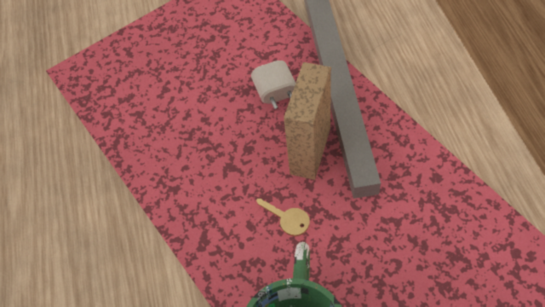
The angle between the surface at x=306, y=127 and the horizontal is 90°.
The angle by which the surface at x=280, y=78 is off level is 1°.
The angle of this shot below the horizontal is 58°.
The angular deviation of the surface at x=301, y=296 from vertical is 2°.
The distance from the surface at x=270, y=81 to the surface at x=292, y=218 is 0.147 meters.
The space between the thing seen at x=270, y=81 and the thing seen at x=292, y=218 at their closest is 0.096 meters.
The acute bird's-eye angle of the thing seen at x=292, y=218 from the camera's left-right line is 25°.
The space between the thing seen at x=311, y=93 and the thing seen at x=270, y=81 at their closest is 0.021 meters.
